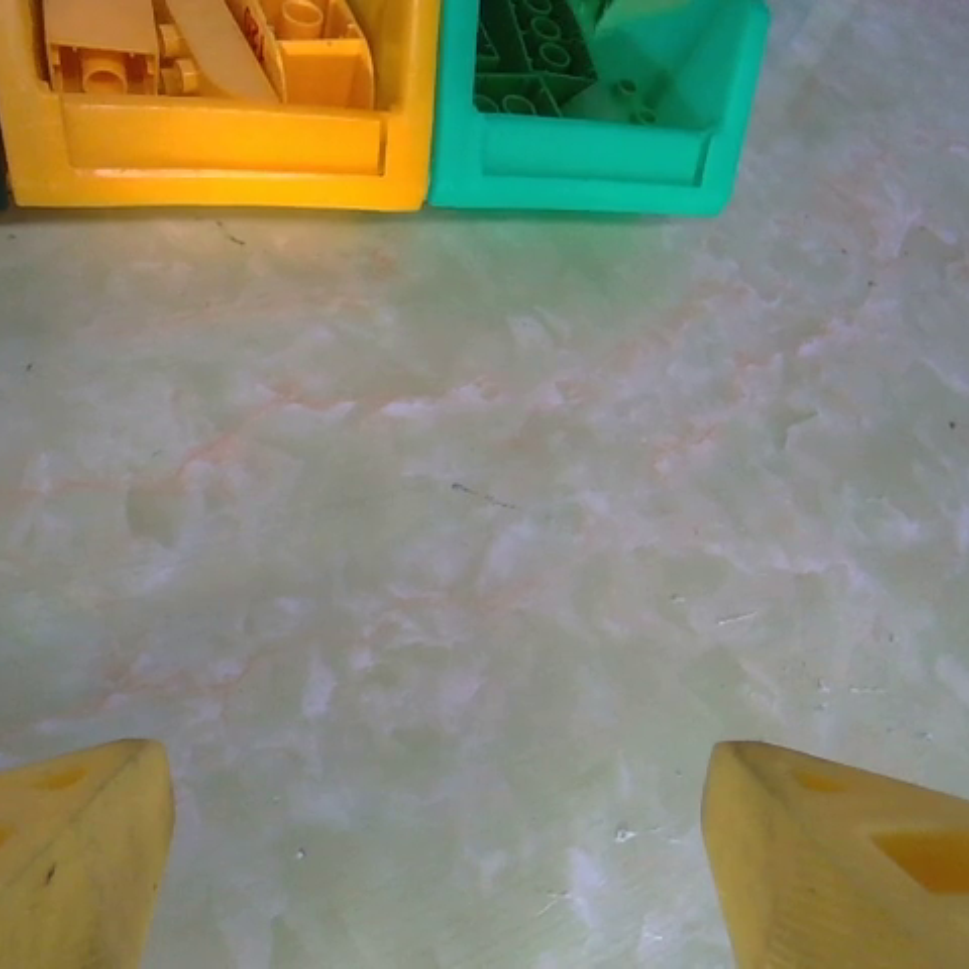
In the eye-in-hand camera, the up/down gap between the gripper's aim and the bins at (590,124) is 4.8 cm up.
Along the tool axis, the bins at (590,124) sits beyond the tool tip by 22.6 cm.
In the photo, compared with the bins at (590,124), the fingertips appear lower.
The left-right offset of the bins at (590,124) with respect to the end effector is 5.0 cm right.
